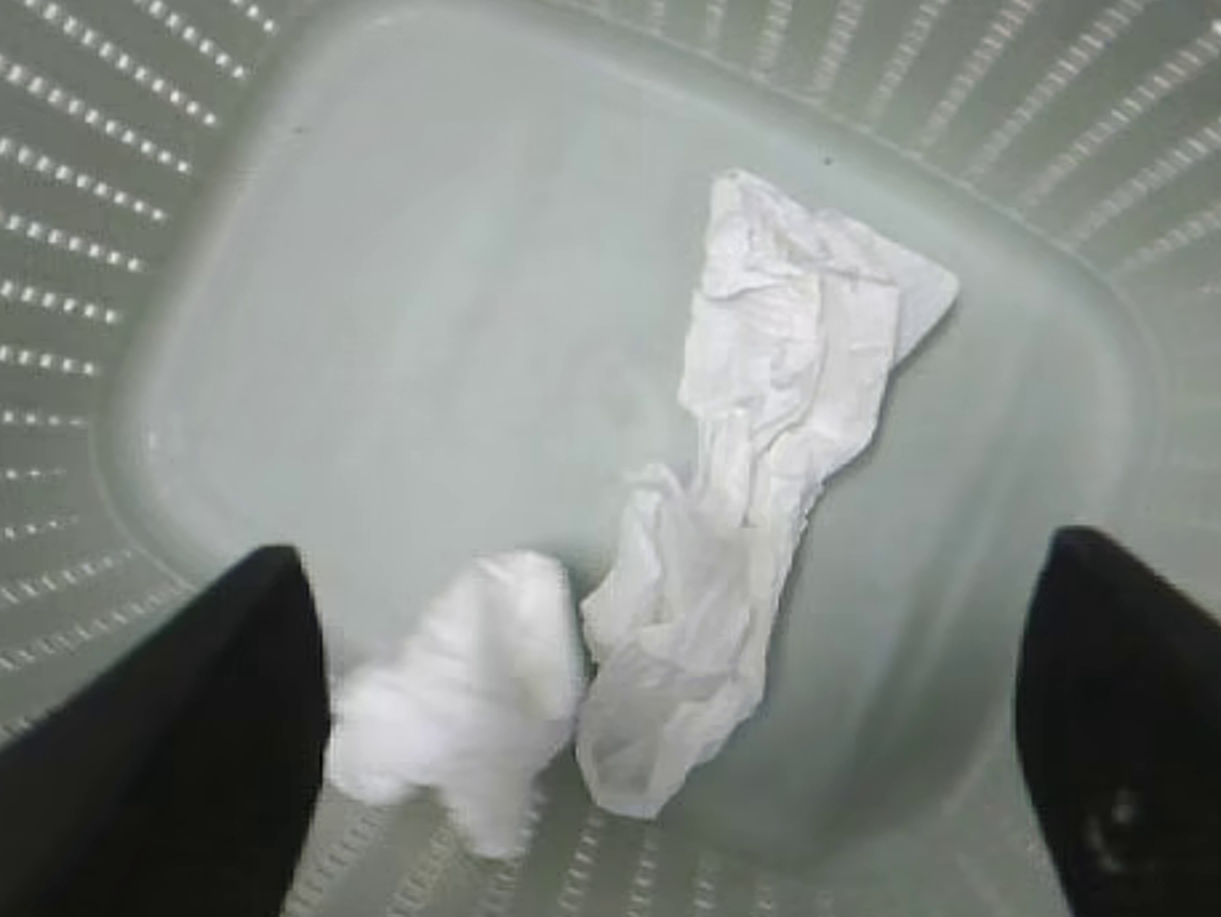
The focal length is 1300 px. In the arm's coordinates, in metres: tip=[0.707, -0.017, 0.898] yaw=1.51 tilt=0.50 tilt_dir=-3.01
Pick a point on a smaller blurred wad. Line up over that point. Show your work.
Smaller blurred wad: pixel (459, 691)
Going straight down, the gripper lands at: (730, 556)
Error right in the image ≈ -0.046 m
Error up in the image ≈ -0.022 m
Image right, in the arm's axes = (cos(yaw), sin(yaw)) = (cos(1.51), sin(1.51)) = (0.061, 0.998)
Image up, in the arm's axes = (-sin(yaw), cos(yaw)) = (-0.998, 0.061)
Move = error right · image right + error up · image up = -0.046 · (0.061, 0.998) + (-0.022) · (-0.998, 0.061) = (0.019, -0.047) m
Target = tip + move = (0.707, -0.017) + (0.019, -0.047) = (0.726, -0.064) m
Length of the move = √(0.019² + (-0.047)²) = 0.051 m
Already lined up (within 0.02 m)? 0.051 ≥ 0.02, so no
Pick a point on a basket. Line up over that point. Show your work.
Basket: pixel (1219, 262)
Going straight down, the gripper lands at: (730, 556)
Error right in the image ≈ 0.080 m
Error up in the image ≈ 0.049 m
Image right, in the arm's axes = (cos(yaw), sin(yaw)) = (cos(1.51), sin(1.51)) = (0.061, 0.998)
Image up, in the arm's axes = (-sin(yaw), cos(yaw)) = (-0.998, 0.061)
Move = error right · image right + error up · image up = 0.080 · (0.061, 0.998) + 0.049 · (-0.998, 0.061) = (-0.044, 0.083) m
Target = tip + move = (0.707, -0.017) + (-0.044, 0.083) = (0.663, 0.066) m
Length of the move = √((-0.044)² + 0.083²) = 0.094 m
Already lined up (within 0.02 m)? 0.094 ≥ 0.02, so no
